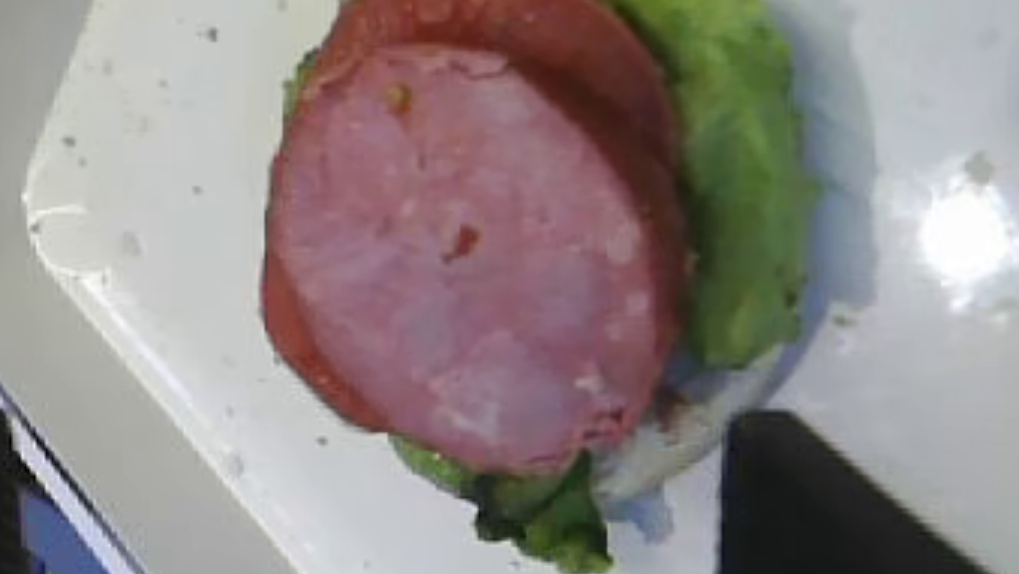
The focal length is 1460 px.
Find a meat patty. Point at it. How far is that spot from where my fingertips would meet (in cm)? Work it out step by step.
Where the fingertips would meet: pixel (369, 523), depth ~ 11.9 cm
Meat patty: pixel (473, 265), depth ~ 20.6 cm
Forward = object depth - fingertip depth = 20.6 - 11.9 = 8.7 cm
Right of the fingertips ~ 1.4 cm
Down from the fingertips ~ -1.2 cm
Total distance = sqrt(forward**2 + right**2 + down**2) = sqrt(8.7**2 + 1.4**2 + (-1.2)**2) = 8.9 cm
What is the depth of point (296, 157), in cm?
22.0
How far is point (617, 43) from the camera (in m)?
0.201
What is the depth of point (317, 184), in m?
0.218
